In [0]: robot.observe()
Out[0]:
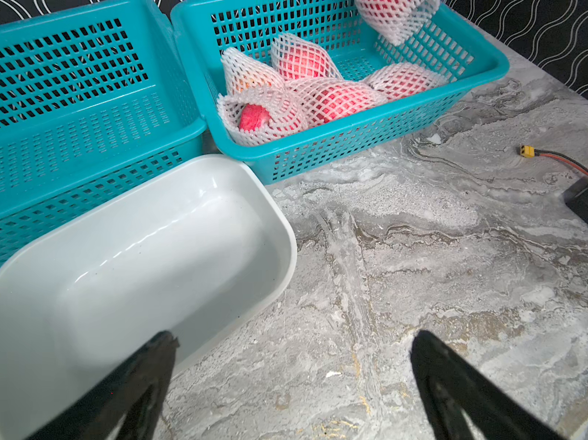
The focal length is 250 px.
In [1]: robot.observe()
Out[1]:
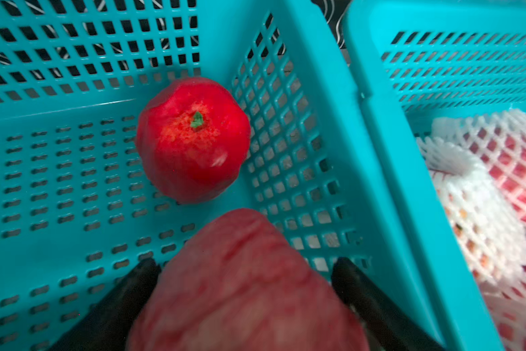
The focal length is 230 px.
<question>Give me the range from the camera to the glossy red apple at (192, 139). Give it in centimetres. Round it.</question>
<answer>~12 cm</answer>
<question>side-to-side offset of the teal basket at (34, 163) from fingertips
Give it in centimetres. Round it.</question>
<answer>left 15 cm</answer>
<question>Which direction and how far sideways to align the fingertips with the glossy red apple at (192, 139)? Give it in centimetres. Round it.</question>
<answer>left 3 cm</answer>
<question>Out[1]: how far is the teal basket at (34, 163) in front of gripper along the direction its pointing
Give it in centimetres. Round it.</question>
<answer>~7 cm</answer>
